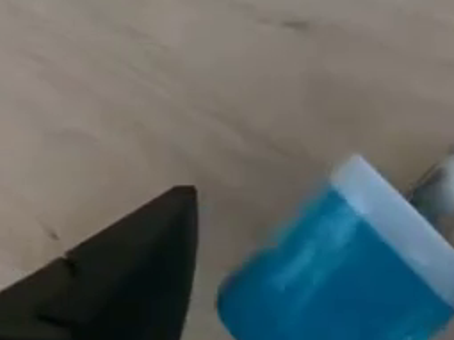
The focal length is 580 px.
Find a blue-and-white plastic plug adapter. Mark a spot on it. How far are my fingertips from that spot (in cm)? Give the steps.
Where the fingertips would meet: pixel (329, 209), depth ≈ 10.9 cm
Blue-and-white plastic plug adapter: pixel (351, 289), depth ≈ 8.9 cm
Forward = object depth - fingertip depth = 8.9 - 10.9 = -2.0 cm
Right of the fingertips ≈ 0.1 cm
Down from the fingertips ≈ 0.9 cm
Distance = √(forward² + right² + down²) = √((-2.0)² + 0.1² + 0.9²) = 2.2 cm
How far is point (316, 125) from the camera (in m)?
0.118
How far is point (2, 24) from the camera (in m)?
0.118
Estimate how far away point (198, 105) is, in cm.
11.8
